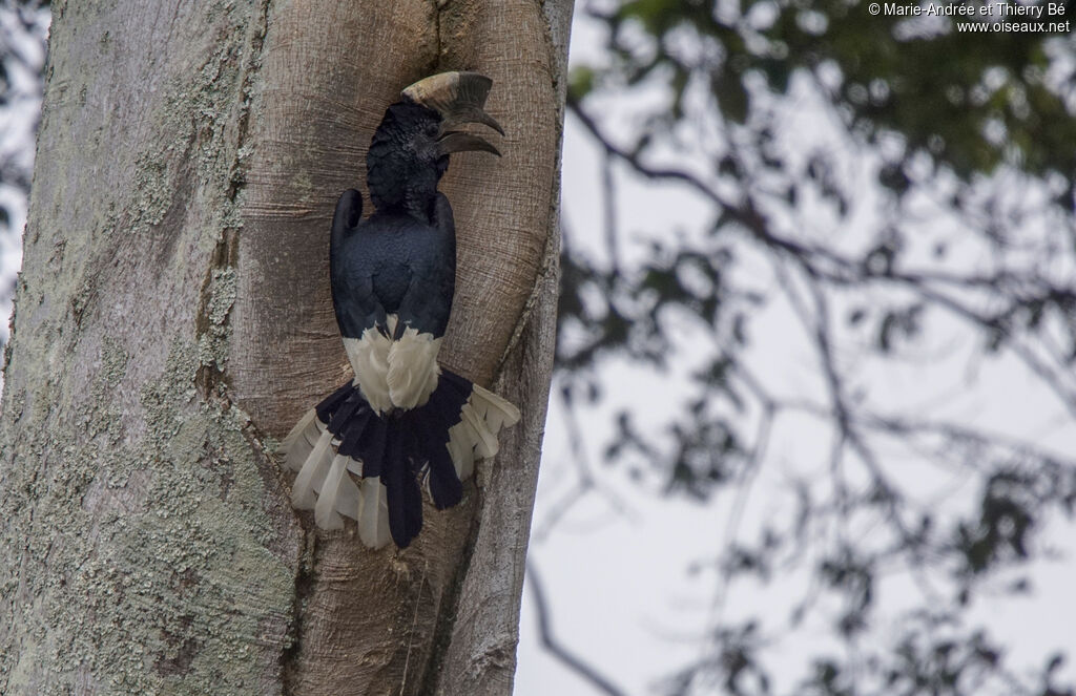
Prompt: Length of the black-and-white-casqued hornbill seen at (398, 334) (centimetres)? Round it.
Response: 64 centimetres

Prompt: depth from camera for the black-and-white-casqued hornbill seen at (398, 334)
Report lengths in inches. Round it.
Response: 96 inches

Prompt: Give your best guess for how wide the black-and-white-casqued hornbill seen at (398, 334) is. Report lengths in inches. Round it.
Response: 11 inches

